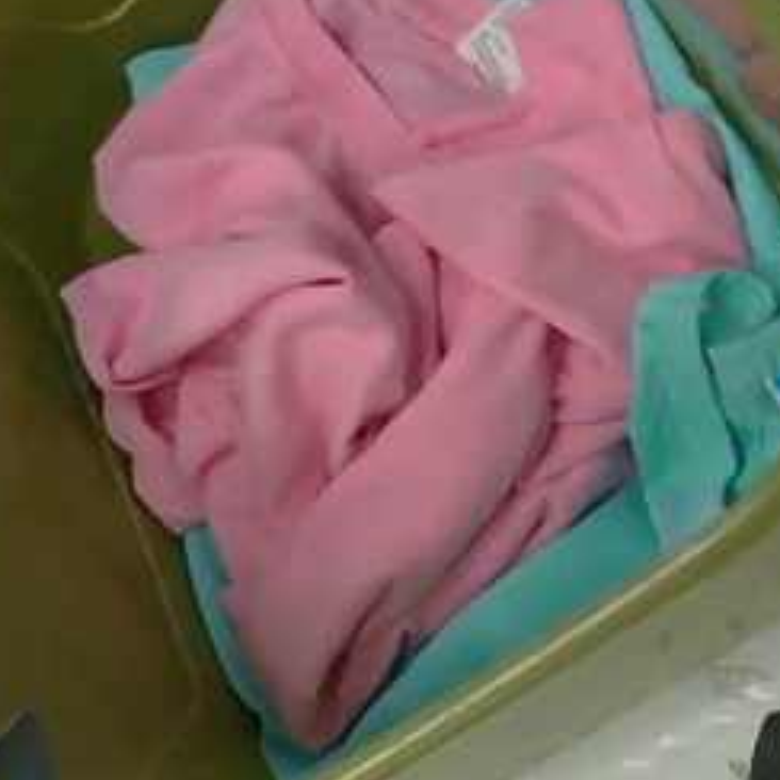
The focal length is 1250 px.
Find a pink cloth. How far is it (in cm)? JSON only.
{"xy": [359, 353], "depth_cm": 38.3}
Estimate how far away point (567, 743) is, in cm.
41.7
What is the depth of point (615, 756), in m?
0.43
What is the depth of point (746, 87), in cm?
35.7
